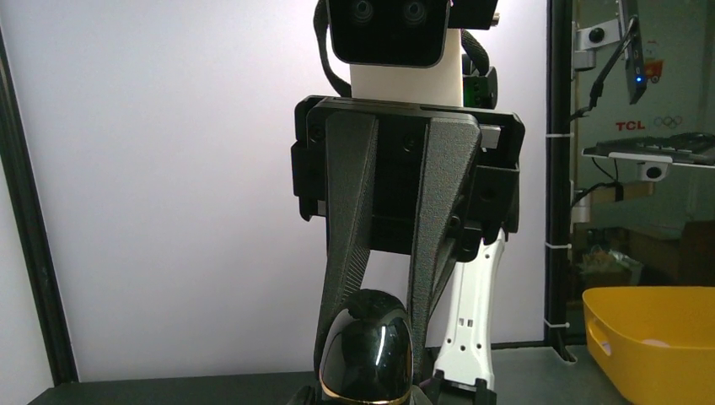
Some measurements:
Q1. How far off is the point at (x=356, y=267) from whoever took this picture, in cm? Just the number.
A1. 12.5

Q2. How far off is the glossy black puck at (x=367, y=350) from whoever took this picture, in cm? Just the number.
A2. 8.0

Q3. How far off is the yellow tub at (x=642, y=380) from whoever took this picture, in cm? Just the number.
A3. 52.7

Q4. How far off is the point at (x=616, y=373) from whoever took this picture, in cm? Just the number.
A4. 56.6

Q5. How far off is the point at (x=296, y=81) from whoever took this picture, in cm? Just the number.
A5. 66.6

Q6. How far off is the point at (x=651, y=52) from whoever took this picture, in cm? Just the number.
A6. 218.4

